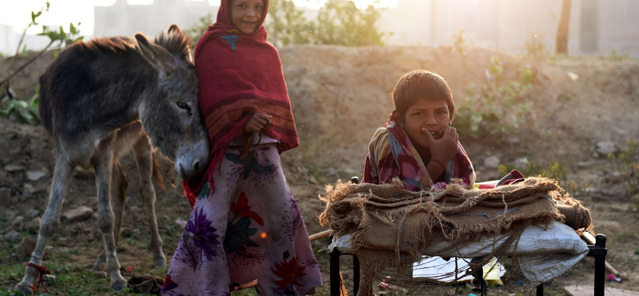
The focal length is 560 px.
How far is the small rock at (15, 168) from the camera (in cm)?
609.8
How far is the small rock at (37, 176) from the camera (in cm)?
609.0
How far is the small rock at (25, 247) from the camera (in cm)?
480.5
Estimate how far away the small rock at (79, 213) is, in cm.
560.2
